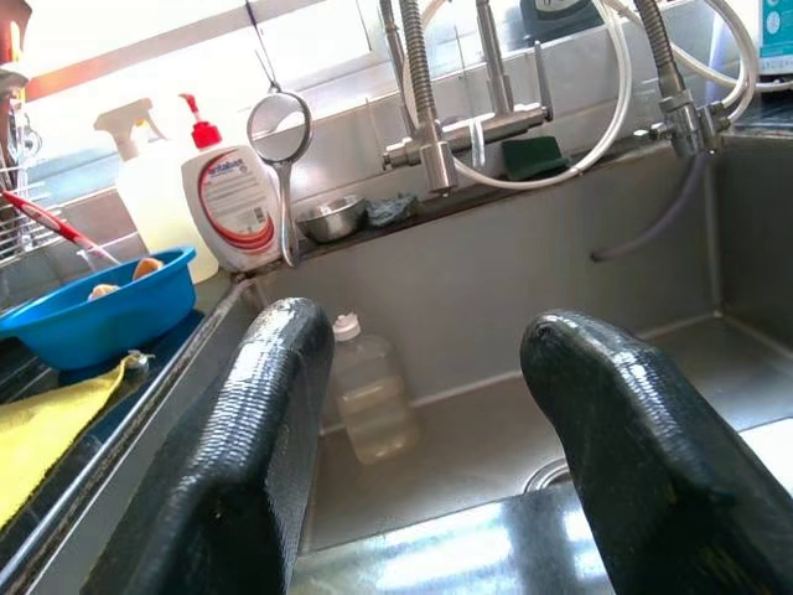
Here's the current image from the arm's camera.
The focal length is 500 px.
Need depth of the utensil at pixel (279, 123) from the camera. Approximately 55.8 centimeters.
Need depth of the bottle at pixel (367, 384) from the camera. Approximately 53.4 centimeters.
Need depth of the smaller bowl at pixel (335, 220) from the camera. Approximately 54.3 centimeters.
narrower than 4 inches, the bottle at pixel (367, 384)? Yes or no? Yes.
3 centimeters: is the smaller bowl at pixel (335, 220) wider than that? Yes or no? Yes.
